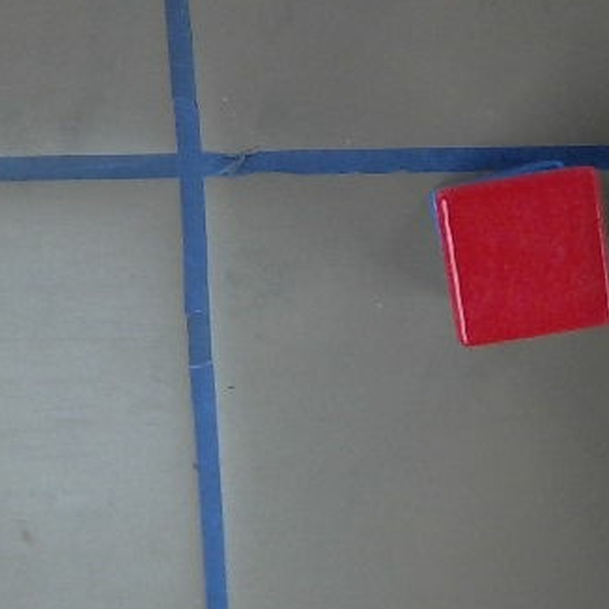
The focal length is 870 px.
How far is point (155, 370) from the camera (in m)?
0.371
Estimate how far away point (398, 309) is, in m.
0.365
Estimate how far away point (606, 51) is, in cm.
34.5
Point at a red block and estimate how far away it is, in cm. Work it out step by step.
Pixel: (524, 234)
Opposite edges: (514, 176), (540, 335)
Size in the image = sqrt((540 - 514)**2 + (335 - 176)**2) = 161 px
True size ~ 5.7 cm
Depth = focal length * true size / size in the image = 870 * 5.7 / 161 = 30.8 cm
